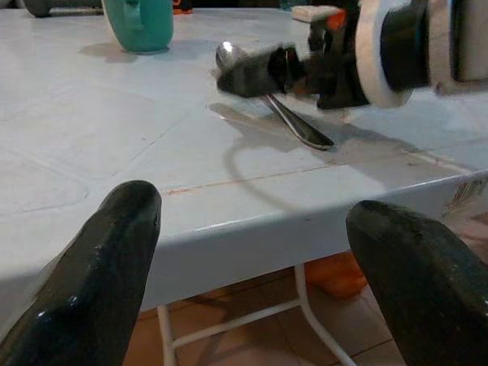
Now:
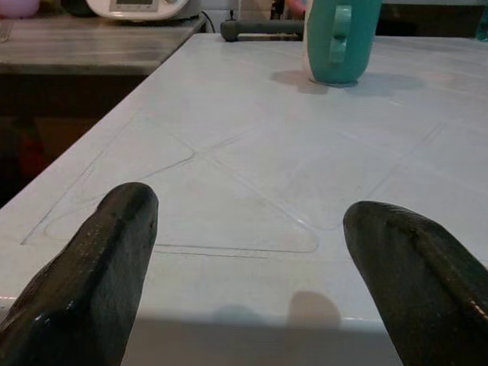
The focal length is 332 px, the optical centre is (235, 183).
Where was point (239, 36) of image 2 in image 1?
[51, 11]
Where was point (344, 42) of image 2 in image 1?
[137, 8]
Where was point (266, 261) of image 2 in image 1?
[27, 219]
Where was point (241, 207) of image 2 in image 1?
[10, 176]
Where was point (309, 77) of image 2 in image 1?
[120, 48]
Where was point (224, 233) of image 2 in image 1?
out of view
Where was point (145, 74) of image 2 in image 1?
out of view
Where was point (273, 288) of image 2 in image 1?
[28, 242]
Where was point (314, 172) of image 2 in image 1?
[102, 132]
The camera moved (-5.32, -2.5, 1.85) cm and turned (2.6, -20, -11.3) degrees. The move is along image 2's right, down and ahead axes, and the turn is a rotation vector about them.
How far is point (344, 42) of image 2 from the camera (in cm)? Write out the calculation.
Same point in image 1: (137, 8)
Lens distortion: small
Corrected for the turn = (137, 8) rotated by (-2.6, 20, 11.3) degrees = (289, 27)
Parallax in x = 289 - 344 = -55 px
Pixels from centre = 289 - 235 = 54 px
Depth = (focal length * move right - pixels from centre * move ahead) / parallax = (332 * (-5.32) - 54 * 1.85) / (-55) = (-1766.24 - 99.9) / (-55) = -1866.14 / (-55) = 33.9 cm
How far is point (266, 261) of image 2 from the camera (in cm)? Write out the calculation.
Same point in image 1: (27, 219)
Lens distortion: small
Corrected for the turn = (27, 219) rotated by (-2.6, 20, 11.3) degrees = (159, 203)
Parallax in x = 159 - 266 = -107 px
Pixels from centre = 159 - 235 = -76 px
Depth = (focal length * move right - pixels from centre * move ahead) / parallax = (332 * (-5.32) - (-76) * 1.85) / (-107) = (-1766.24 - (-140.6)) / (-107) = -1625.64 / (-107) = 15.2 cm
